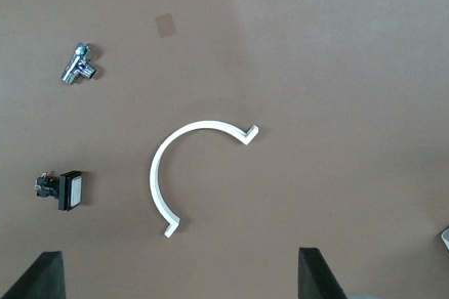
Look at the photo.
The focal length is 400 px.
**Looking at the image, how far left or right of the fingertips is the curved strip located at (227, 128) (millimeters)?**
Right by 36mm.

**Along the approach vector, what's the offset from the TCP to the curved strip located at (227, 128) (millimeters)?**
387mm.

